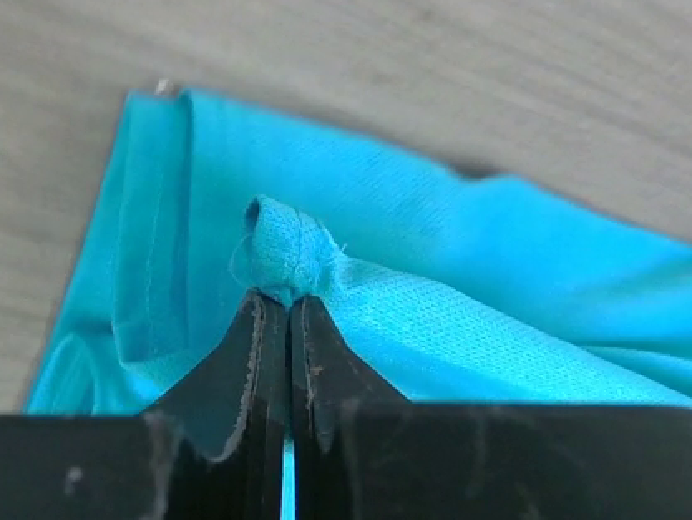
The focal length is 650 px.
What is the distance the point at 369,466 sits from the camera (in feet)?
0.11

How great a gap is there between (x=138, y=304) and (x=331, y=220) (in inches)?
2.76

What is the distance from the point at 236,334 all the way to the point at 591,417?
0.08 m

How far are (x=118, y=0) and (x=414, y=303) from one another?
128 millimetres

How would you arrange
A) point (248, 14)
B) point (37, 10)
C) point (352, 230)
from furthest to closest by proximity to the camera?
point (352, 230) > point (248, 14) > point (37, 10)

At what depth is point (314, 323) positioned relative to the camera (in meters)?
0.12

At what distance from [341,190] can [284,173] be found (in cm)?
2.1

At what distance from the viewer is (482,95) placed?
0.25 meters

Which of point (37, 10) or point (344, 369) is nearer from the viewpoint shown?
point (344, 369)

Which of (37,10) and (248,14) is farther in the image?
(248,14)

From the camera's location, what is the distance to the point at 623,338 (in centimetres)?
28.2

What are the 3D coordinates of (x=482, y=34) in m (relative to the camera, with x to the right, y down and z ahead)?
(0.050, -0.084, 0.240)

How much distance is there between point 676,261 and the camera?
0.29 metres

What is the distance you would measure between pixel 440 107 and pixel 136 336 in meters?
0.13

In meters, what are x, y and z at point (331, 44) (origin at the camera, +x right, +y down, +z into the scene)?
(-0.005, -0.073, 0.218)

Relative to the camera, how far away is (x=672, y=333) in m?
0.29

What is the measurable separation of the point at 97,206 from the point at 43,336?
0.146 feet

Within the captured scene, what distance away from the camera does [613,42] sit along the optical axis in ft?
0.87

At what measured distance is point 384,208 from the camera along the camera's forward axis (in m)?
0.23

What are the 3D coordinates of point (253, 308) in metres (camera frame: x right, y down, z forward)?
(-0.018, 0.009, 0.124)

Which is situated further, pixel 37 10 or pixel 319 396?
pixel 37 10

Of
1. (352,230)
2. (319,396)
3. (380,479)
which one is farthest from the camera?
(352,230)

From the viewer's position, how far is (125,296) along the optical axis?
202mm
